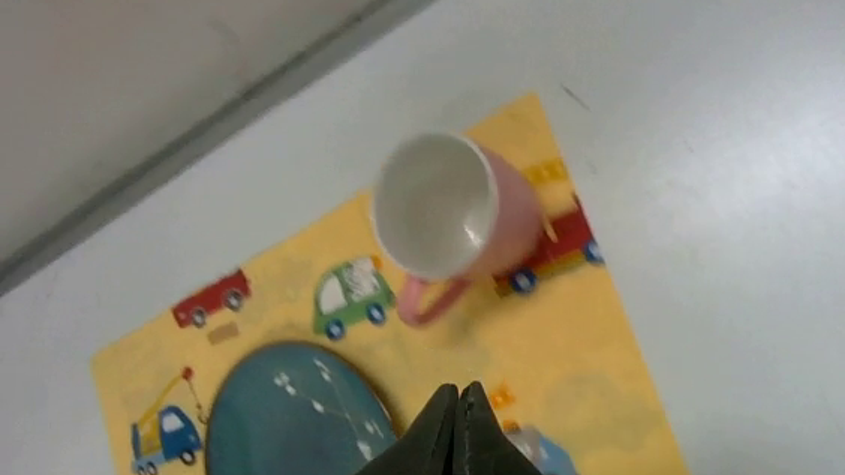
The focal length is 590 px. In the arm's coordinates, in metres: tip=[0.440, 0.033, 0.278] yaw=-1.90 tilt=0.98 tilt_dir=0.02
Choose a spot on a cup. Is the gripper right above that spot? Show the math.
Cup: pixel (442, 210)
Where the gripper would land: (656, 356)
Gap right in the picture: about -0.111 m
Gap up in the picture: about 0.090 m
Picture right, in the arm's axes = (cos(yaw), sin(yaw)) = (cos(-1.90), sin(-1.90)) = (-0.323, -0.946)
Picture up, in the arm's axes = (-sin(yaw), cos(yaw)) = (0.946, -0.323)
Move = gap right * picture right + gap up * picture up = -0.111 * (-0.323, -0.946) + 0.090 * (0.946, -0.323) = (0.121, 0.076) m
New position = tip + move = (0.440, 0.033) + (0.121, 0.076) = (0.561, 0.109) m
Distance to move = sqrt(0.121^2 + 0.076^2) = 0.143 m
Lined up (within 0.02 m)? 0.143 >= 0.02, so no
